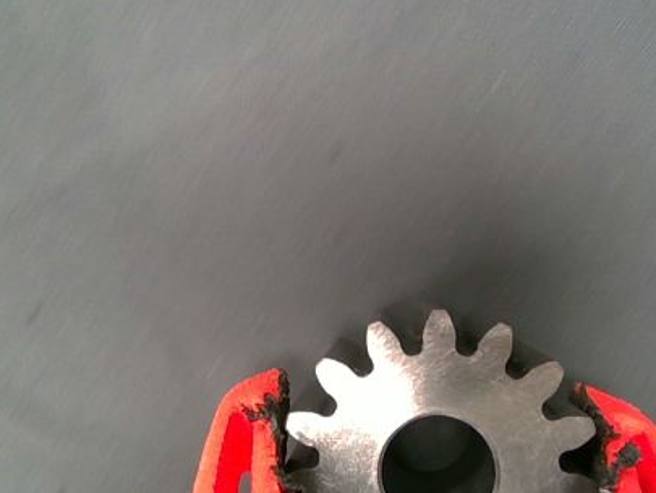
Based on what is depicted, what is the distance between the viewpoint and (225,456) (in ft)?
0.257

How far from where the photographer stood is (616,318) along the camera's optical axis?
10.3cm

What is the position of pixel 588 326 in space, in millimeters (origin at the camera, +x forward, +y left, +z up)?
(103, -44, -13)

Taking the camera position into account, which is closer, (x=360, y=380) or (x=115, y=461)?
(x=360, y=380)

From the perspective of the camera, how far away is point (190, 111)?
4.34 inches

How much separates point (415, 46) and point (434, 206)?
2.8cm

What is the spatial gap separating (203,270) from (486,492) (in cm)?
5.8

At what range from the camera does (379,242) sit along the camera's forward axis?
107mm

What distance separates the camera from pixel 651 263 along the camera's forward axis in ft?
0.336

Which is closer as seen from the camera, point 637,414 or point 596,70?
point 637,414

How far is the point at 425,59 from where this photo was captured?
0.107m

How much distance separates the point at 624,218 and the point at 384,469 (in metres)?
0.058

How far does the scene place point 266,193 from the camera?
0.109 metres

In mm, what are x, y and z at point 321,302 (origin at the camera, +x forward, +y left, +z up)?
(107, 1, -9)

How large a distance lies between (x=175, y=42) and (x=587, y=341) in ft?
0.285

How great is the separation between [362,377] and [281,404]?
0.014 m

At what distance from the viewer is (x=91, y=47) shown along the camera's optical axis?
11.2cm

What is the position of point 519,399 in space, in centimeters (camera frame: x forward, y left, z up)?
(8.0, -2.5, -2.0)

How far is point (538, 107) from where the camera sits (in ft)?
0.344

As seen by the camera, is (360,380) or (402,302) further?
(402,302)

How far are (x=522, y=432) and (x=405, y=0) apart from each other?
0.238 feet
